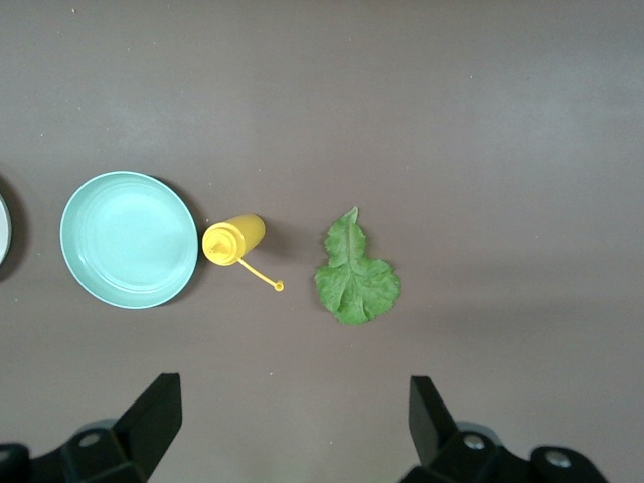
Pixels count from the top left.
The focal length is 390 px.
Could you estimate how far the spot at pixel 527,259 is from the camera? approx. 561 mm
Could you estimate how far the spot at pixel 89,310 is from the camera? approx. 595 mm
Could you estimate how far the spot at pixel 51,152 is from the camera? approx. 555 mm
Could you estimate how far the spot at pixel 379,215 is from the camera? approx. 557 mm
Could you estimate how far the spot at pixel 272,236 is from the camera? approx. 567 mm
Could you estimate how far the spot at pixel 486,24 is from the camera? approx. 510 mm
